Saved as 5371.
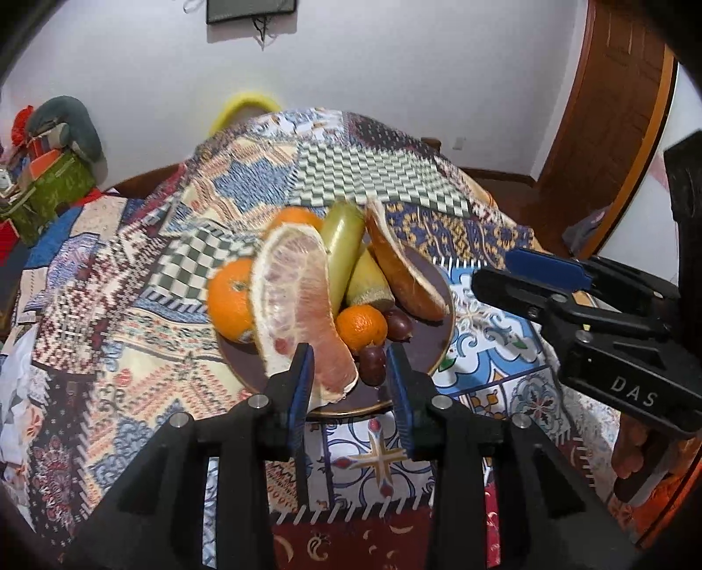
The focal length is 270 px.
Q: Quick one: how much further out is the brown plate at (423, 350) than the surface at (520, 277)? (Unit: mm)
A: About 75 millimeters
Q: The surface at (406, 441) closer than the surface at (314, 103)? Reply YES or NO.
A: YES
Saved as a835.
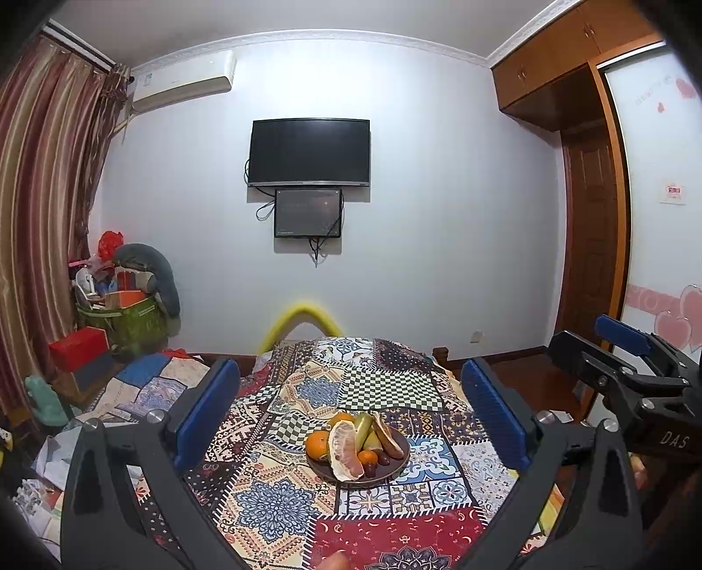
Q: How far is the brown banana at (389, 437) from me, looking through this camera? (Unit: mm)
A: About 429 millimeters
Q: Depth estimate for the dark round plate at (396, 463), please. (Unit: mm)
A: About 395 millimeters
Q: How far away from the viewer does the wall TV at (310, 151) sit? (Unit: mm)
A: About 1440 millimeters
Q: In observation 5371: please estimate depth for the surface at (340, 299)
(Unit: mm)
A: About 190 millimeters
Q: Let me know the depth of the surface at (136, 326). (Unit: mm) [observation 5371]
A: About 167 millimeters
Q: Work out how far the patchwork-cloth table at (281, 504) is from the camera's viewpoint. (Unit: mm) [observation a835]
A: About 294 millimeters
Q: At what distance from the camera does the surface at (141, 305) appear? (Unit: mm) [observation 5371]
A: About 179 millimeters
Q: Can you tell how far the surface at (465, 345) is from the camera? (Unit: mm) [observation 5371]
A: About 200 millimeters
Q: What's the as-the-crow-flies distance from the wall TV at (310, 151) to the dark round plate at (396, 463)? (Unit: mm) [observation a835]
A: About 1542 millimeters
